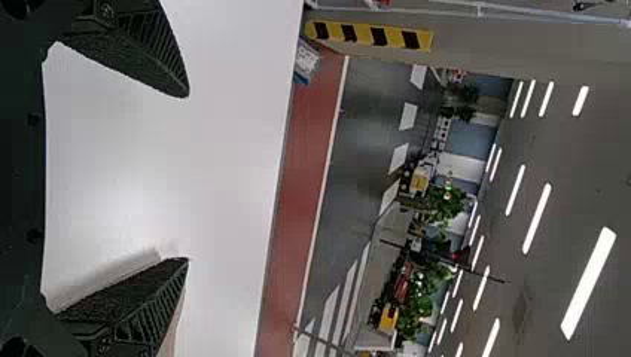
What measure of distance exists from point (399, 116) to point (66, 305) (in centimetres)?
631.8

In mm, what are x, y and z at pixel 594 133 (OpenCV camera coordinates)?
(3721, -587, 4257)

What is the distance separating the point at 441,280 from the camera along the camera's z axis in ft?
40.821

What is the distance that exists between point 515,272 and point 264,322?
510.7 cm

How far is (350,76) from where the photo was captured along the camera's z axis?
3.319 metres

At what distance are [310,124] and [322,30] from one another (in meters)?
0.881

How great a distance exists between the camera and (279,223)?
2.774m

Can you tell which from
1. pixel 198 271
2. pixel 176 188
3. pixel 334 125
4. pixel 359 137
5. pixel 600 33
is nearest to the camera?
pixel 176 188

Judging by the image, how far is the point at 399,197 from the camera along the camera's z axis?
8.619 metres

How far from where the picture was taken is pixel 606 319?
2.892 meters

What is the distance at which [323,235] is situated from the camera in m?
3.943

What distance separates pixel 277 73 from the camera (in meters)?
0.463

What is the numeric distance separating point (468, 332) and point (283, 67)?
31.080ft

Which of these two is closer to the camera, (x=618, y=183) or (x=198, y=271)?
(x=198, y=271)

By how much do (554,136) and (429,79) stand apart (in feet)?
12.197

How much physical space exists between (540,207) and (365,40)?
5123 mm

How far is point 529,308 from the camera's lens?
15.768ft

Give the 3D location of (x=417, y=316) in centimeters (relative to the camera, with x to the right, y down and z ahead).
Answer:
(321.2, 439.4, 1012.6)

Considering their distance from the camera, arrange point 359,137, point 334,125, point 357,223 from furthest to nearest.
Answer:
point 357,223 → point 359,137 → point 334,125

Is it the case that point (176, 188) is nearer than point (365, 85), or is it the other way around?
point (176, 188)

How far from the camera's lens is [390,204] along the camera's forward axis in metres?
7.953

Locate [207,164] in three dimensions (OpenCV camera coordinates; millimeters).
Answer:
(-128, -15, 382)

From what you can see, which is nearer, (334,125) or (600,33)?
(600,33)
